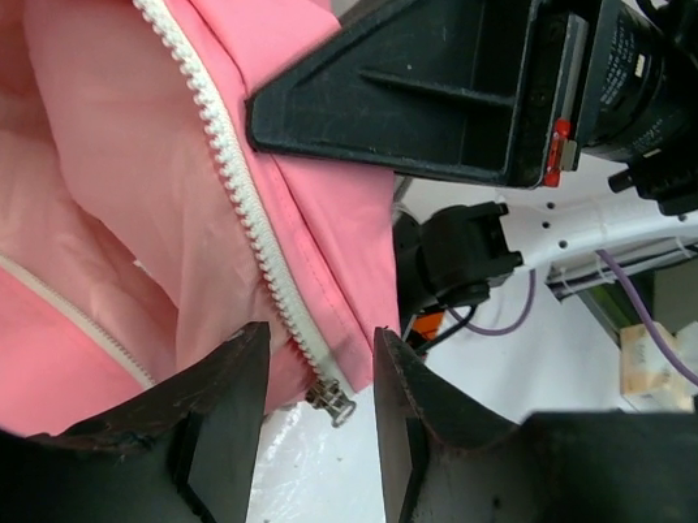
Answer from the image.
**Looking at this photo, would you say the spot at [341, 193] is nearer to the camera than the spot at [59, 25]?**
yes

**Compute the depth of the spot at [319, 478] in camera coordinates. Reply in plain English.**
Roughly 423 millimeters from the viewpoint.

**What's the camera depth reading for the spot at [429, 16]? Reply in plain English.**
Close to 147 millimeters.

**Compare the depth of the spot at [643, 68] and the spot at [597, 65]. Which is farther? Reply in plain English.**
I'd go with the spot at [643, 68].

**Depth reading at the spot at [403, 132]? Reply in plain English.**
Estimated at 147 millimeters.

